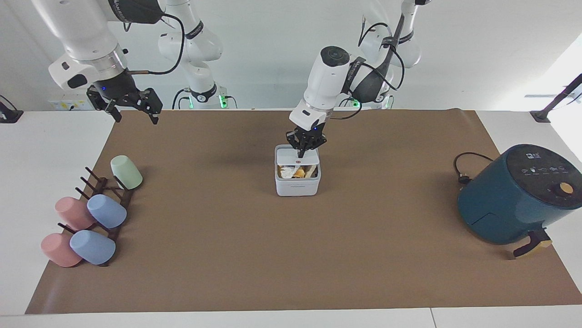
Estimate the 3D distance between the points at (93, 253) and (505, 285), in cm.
120.1
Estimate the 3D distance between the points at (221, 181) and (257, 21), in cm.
100.7
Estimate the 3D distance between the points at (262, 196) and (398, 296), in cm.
52.5
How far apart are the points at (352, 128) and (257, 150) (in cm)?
41.6
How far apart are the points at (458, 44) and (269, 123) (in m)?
1.346
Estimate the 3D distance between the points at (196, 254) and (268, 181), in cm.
34.0
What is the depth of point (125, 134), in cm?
114.6
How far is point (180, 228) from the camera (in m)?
0.912
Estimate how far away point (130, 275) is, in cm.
82.6
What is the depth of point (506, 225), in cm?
81.3
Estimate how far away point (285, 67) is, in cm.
180.5
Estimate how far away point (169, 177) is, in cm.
102.5
